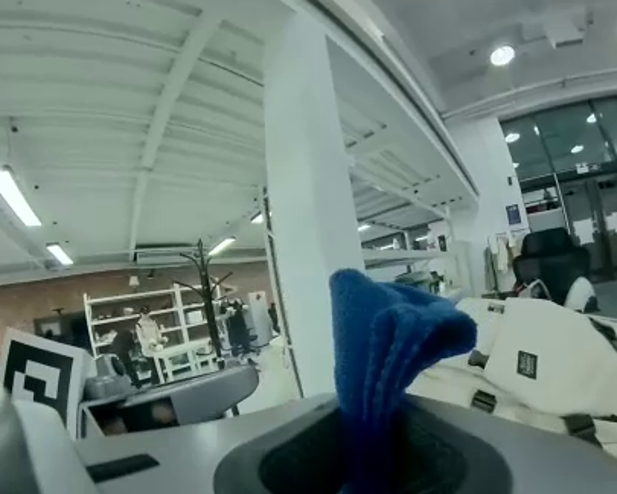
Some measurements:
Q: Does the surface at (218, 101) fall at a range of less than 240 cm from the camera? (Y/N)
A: Y
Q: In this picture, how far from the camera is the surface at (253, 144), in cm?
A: 243
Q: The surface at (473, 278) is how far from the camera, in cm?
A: 450
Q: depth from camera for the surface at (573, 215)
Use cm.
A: 289
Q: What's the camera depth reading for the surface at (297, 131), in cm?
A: 82
